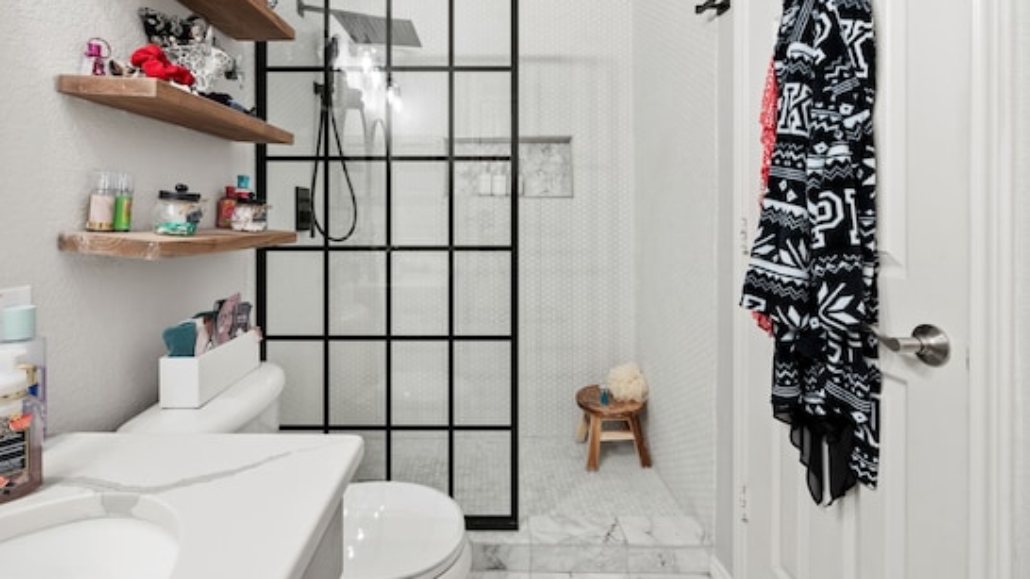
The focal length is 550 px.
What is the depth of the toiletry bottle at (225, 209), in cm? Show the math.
Endpoints: (229, 185), (221, 228)
Physical size ≈ 12.7 cm
Size in pixels = sqrt((229 - 221)^2 + (228 - 185)^2) = 44 px
Depth = focal length * physical size / size in pixels = 550 * 12.7 / 44 = 158.8 cm
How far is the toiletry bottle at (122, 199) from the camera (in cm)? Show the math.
Endpoints: (124, 174), (121, 231)
Physical size ≈ 11.5 cm
Size in pixels = sqrt((124 - 121)^2 + (231 - 174)^2) = 57 px
Depth = focal length * physical size / size in pixels = 550 * 11.5 / 57 = 111.0 cm
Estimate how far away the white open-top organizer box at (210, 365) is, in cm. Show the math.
Endpoints: (158, 388), (260, 358)
Physical size ≈ 22.4 cm
Size in pixels = sqrt((260 - 158)^2 + (388 - 358)^2) = 106 px
Depth = focal length * physical size / size in pixels = 550 * 22.4 / 106 = 116.2 cm
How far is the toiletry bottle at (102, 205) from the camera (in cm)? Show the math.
Endpoints: (102, 172), (98, 231)
Physical size ≈ 11.4 cm
Size in pixels = sqrt((102 - 98)^2 + (231 - 172)^2) = 59 px
Depth = focal length * physical size / size in pixels = 550 * 11.4 / 59 = 106.3 cm
